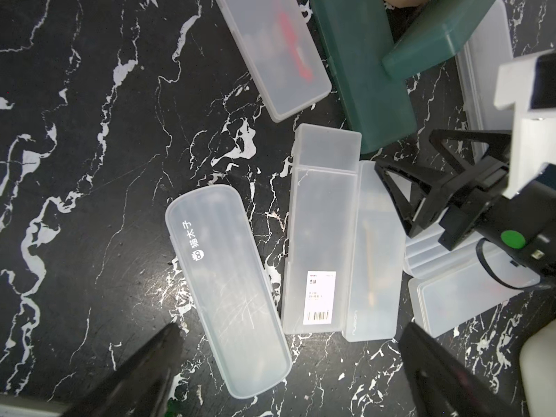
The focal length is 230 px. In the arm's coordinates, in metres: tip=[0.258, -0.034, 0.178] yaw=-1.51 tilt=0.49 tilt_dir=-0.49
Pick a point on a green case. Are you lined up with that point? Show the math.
Green case: pixel (354, 29)
Going straight down, the gripper lands at: (253, 245)
Error right in the image ≈ 0.107 m
Error up in the image ≈ 0.210 m
Image right, in the arm's axes = (cos(yaw), sin(yaw)) = (cos(-1.51), sin(-1.51)) = (0.061, -0.998)
Image up, in the arm's axes = (-sin(yaw), cos(yaw)) = (0.998, 0.061)
Move = error right · image right + error up · image up = 0.107 · (0.061, -0.998) + 0.210 · (0.998, 0.061) = (0.216, -0.094) m
New position = tip + move = (0.258, -0.034) + (0.216, -0.094) = (0.474, -0.128) m
Length of the move = √(0.216² + (-0.094)²) = 0.236 m
Lined up (within 0.02 m)? 0.236 ≥ 0.02, so no
